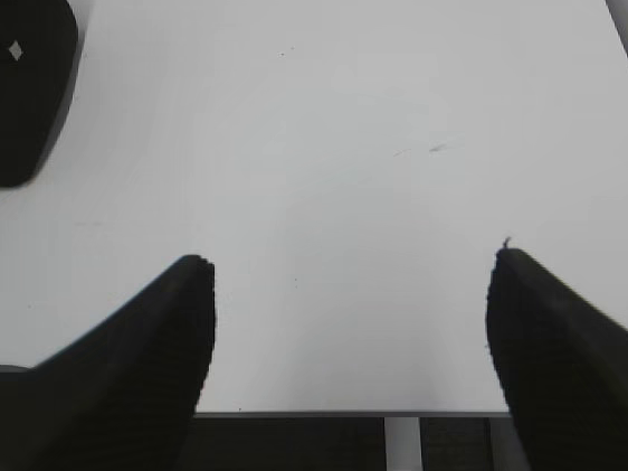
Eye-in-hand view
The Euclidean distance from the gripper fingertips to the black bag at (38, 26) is fifteen inches.
